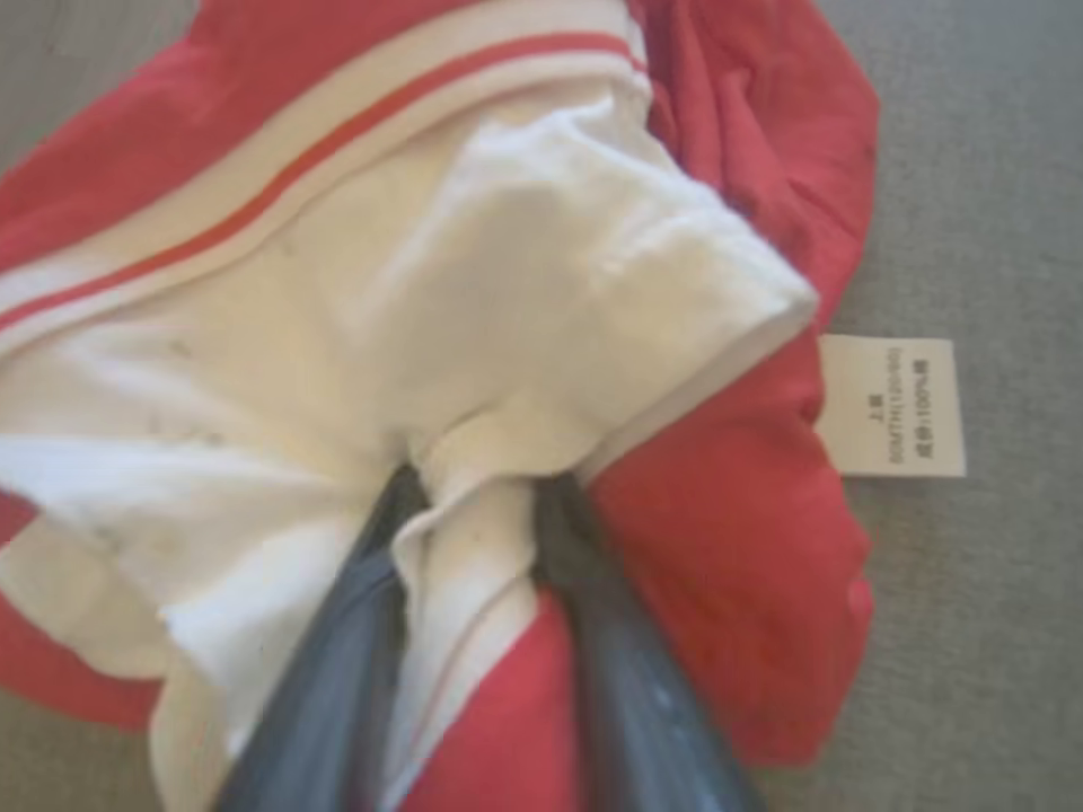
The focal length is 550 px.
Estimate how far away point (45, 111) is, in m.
0.61
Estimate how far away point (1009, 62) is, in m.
0.12
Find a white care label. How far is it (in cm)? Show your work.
Position in the image: (889, 406)
Edges: (891, 476), (893, 338)
Span in pixels = sqrt((893 - 891)^2 + (476 - 338)^2) = 138 px
Actual span ≈ 2.6 cm
Depth = focal length * actual span / span in pixels = 550 * 2.6 / 138 = 10.4 cm
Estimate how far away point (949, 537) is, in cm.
9.6
